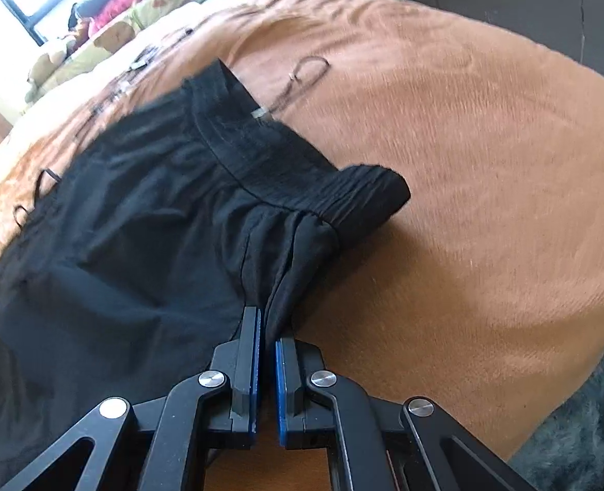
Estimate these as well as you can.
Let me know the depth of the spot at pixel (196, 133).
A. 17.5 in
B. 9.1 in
B. 9.1 in
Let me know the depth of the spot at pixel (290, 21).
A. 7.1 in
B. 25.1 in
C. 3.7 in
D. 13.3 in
D. 13.3 in
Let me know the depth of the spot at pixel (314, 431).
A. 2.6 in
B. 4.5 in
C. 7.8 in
A. 2.6 in
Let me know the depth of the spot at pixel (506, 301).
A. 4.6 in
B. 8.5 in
A. 4.6 in
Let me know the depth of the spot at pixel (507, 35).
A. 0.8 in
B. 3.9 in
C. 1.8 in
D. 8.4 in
D. 8.4 in
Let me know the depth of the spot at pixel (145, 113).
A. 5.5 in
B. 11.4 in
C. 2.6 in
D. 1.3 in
B. 11.4 in
